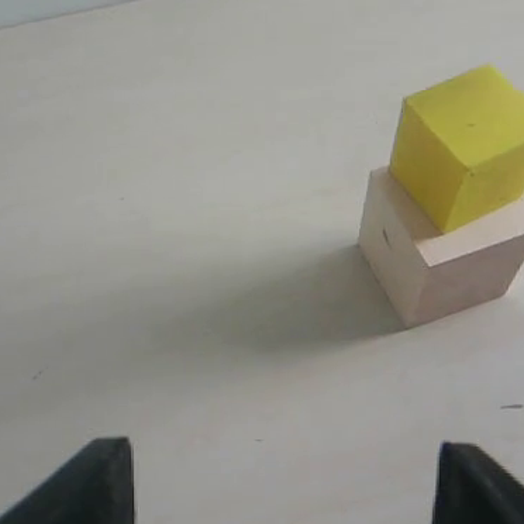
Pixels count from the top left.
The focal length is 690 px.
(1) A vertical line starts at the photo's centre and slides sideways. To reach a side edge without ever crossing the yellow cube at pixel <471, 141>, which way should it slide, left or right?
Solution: Left.
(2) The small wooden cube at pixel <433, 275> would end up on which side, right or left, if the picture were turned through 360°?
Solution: Right.
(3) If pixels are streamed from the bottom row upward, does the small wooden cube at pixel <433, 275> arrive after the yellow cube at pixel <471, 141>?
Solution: No.
